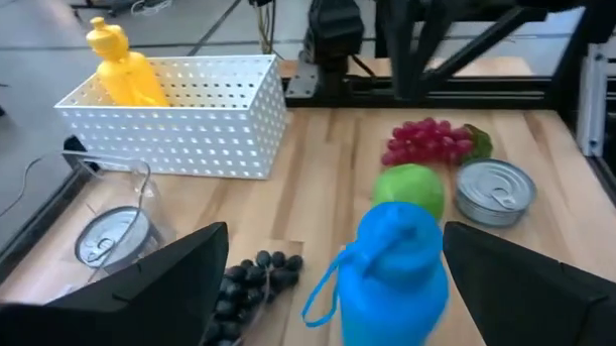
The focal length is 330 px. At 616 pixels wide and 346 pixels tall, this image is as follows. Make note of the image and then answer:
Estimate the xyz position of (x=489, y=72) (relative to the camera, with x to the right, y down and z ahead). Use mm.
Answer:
(335, -186, 599)

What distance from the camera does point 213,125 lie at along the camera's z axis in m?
0.413

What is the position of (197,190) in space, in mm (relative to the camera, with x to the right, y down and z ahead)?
(-161, 25, 475)

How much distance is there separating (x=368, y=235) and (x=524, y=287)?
0.359 ft

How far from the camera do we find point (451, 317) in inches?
12.38

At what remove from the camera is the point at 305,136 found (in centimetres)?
53.6

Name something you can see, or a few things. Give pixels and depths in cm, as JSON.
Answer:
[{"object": "green apple", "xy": [409, 184], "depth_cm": 34.3}]

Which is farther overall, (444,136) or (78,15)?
(78,15)

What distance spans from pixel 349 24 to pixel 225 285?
395 mm

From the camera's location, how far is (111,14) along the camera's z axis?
405.9 centimetres

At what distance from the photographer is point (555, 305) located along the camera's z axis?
2.54 inches

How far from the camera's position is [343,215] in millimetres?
415

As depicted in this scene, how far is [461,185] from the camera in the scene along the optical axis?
39.2 cm

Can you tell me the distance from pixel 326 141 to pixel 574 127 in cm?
37.1

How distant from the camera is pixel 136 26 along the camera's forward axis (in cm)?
365.0

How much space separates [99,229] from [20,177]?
2.175 m

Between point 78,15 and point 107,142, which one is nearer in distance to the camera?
point 107,142

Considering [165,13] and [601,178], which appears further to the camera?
[165,13]
